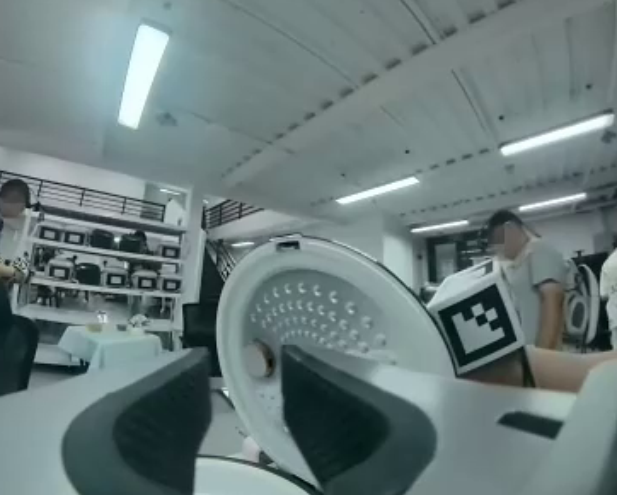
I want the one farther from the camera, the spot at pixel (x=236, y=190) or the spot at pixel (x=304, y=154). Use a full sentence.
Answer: Checking the spot at pixel (x=236, y=190) against the spot at pixel (x=304, y=154), the farther from the camera turns out to be the spot at pixel (x=236, y=190).
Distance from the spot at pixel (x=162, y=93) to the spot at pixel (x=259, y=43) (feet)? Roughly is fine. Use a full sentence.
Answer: Going straight from the spot at pixel (x=259, y=43) to the spot at pixel (x=162, y=93) covers 3 feet.
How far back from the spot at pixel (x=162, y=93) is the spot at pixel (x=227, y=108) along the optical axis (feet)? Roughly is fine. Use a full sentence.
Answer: From the camera, the spot at pixel (x=227, y=108) is more distant than the spot at pixel (x=162, y=93) by 1 foot.
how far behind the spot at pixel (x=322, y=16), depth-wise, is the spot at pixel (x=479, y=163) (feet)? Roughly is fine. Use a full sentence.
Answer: The offset in depth of the spot at pixel (x=479, y=163) relative to the spot at pixel (x=322, y=16) is 6 feet.
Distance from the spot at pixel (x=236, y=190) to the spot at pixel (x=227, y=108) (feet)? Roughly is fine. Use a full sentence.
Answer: Measured in 3D, the distance from the spot at pixel (x=227, y=108) to the spot at pixel (x=236, y=190) is 6 feet.
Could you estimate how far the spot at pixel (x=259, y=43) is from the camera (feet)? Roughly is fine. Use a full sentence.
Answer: The distance from the camera to the spot at pixel (x=259, y=43) is 5 feet.
